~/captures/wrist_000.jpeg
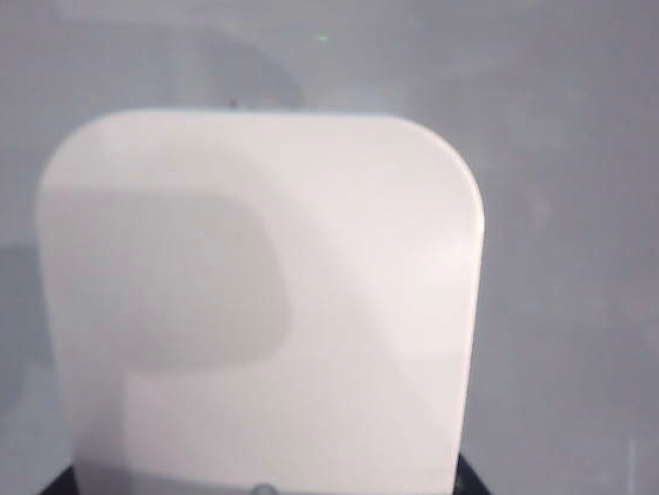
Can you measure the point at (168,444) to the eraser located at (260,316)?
1.0 inches
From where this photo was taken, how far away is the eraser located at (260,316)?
3.1 inches
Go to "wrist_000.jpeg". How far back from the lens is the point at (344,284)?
3.1 inches
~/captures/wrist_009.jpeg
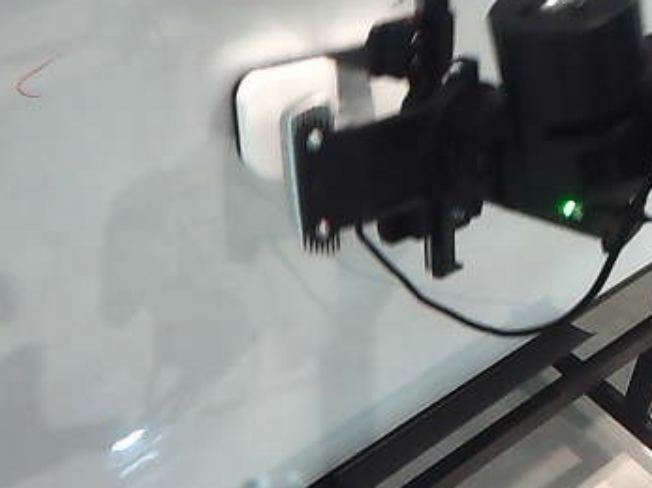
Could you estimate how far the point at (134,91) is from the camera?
18.3 inches
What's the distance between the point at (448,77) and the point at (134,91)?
6.7 inches
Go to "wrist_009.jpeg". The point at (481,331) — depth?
33.4 inches
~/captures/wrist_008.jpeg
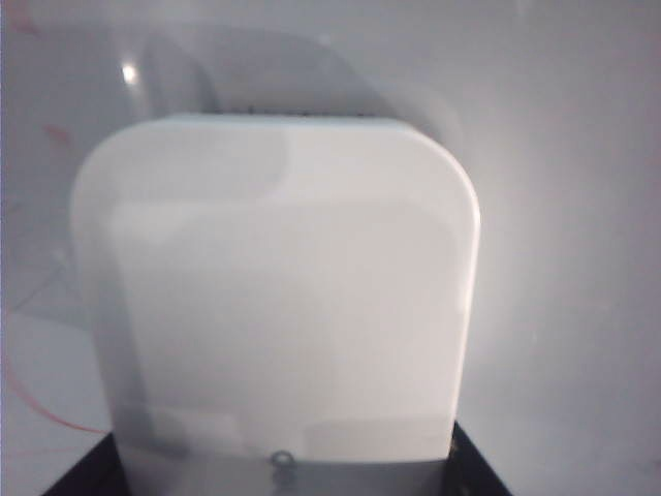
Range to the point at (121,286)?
3.0 inches
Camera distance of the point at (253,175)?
2.8 inches
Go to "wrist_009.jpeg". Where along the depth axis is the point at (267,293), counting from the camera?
24.4 inches
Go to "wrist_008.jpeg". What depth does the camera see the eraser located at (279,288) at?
3.0 inches
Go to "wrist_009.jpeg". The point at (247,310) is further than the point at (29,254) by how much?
5.3 inches
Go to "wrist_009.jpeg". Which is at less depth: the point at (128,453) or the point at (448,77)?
the point at (448,77)
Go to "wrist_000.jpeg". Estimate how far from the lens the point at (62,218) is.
2.9 inches
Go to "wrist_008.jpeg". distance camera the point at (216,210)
2.9 inches
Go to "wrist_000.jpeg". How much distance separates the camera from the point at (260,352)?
3.1 inches
